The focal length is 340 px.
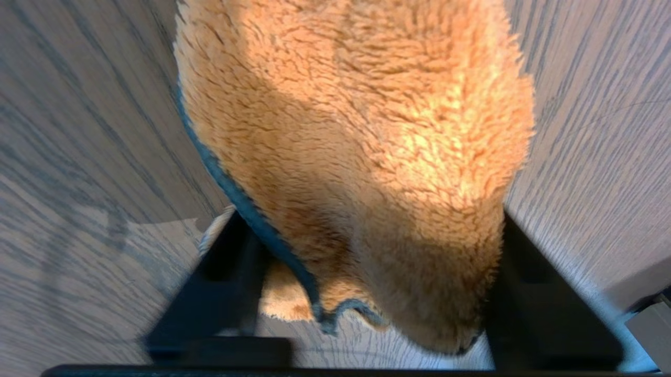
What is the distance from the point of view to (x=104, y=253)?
13.2 cm

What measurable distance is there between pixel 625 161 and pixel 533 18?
11.7 centimetres

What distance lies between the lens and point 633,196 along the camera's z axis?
197 millimetres

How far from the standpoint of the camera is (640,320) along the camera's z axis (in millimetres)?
371

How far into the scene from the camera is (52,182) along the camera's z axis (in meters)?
0.104

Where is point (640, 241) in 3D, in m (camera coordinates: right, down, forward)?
(0.230, 0.041, 0.249)

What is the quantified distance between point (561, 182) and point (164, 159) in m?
0.180

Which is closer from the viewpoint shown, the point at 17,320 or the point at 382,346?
the point at 17,320

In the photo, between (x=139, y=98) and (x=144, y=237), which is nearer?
(x=139, y=98)

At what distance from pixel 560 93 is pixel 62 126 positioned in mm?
163

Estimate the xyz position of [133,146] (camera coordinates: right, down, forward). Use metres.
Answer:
(-0.060, -0.012, 0.101)

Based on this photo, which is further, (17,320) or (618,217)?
(618,217)

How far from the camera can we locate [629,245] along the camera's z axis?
250mm

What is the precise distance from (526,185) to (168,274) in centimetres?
17.3

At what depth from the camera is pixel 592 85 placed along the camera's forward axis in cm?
12.5

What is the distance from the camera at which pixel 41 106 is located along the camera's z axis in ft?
0.284

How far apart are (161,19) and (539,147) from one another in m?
0.146

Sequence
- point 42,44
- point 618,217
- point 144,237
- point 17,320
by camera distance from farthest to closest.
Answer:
point 618,217 → point 17,320 → point 144,237 → point 42,44

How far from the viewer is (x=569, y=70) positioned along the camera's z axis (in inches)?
4.63

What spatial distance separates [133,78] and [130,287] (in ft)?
0.350

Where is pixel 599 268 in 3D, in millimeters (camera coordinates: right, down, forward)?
(219, 67, 274)

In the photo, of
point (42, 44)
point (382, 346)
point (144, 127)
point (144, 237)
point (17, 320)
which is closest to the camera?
point (42, 44)

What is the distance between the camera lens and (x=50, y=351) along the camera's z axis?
0.583 ft
